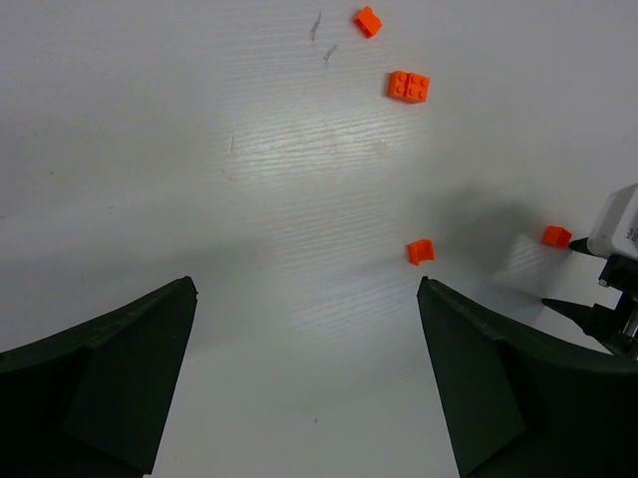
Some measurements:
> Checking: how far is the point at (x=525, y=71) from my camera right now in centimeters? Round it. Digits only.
31
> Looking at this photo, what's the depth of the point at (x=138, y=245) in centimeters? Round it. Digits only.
23
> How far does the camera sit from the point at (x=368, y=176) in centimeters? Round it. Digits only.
27
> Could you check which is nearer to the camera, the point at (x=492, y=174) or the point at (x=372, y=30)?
point at (x=372, y=30)
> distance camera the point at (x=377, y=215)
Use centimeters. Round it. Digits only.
28
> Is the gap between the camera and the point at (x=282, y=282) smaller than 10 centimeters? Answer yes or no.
no
